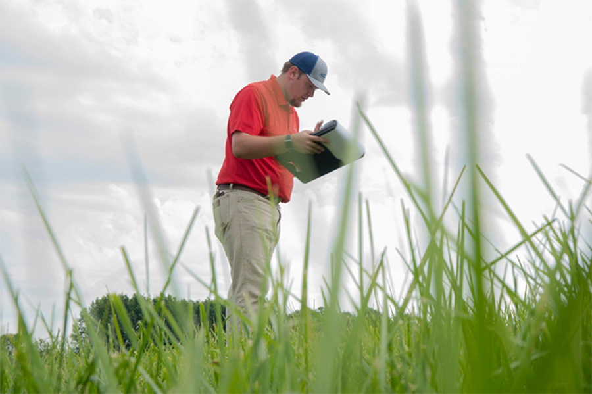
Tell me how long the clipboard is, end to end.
~37cm.
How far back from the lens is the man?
~401cm.
